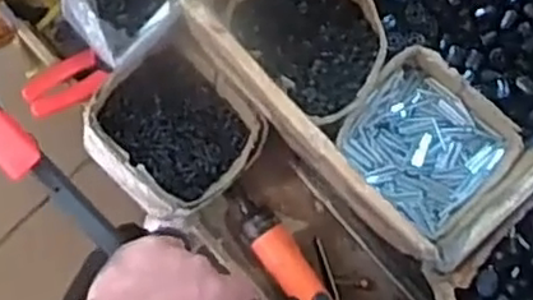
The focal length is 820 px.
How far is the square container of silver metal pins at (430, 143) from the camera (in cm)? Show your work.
Edges: (380, 73), (498, 183)
Actual span: about 16.3 cm
Span in pixels = sqrt((498 - 380)^2 + (183 - 73)^2) = 161 px
Depth = focal length * actual span / span in pixels = 820 * 16.3 / 161 = 83.0 cm
